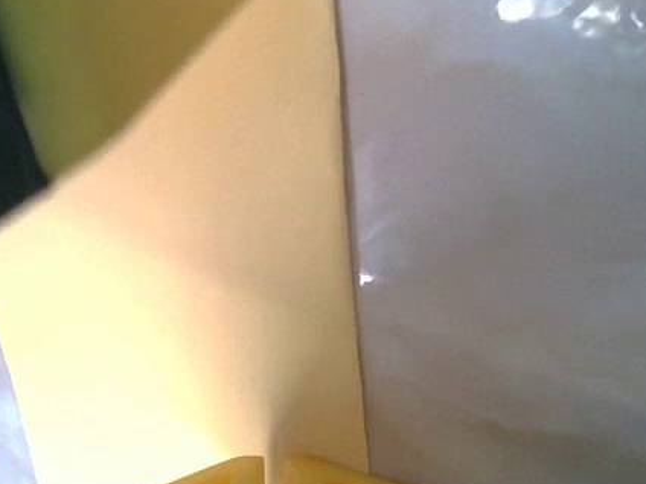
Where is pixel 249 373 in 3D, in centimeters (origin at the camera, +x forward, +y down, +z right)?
(8.9, 2.0, -1.1)

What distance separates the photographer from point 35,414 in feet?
0.44

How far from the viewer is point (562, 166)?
5.6 cm

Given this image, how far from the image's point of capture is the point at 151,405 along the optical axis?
10.7 cm

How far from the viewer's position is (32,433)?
13.8 centimetres

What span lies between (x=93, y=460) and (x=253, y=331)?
0.07 m

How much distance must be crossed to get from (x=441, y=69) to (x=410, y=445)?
4.5 centimetres

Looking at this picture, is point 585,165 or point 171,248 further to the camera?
point 171,248

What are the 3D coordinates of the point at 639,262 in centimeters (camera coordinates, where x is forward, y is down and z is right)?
(5.5, 0.2, 2.8)

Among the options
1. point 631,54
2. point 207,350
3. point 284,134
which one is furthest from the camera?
point 207,350

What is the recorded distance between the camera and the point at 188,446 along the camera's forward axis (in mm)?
104

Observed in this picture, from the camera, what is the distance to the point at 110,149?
0.09 m

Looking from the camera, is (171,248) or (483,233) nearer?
(483,233)

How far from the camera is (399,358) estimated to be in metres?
0.07

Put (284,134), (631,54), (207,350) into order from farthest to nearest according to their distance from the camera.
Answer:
(207,350), (284,134), (631,54)

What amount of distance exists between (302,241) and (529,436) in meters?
0.03

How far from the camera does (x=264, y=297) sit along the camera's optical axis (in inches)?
3.23

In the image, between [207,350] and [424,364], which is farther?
[207,350]

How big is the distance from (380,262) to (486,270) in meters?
0.01

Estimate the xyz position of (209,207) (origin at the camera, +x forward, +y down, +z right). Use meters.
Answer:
(0.082, -0.005, -0.016)

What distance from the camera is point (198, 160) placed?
0.264ft

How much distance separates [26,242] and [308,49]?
77 millimetres

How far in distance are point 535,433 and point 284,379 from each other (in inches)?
1.35
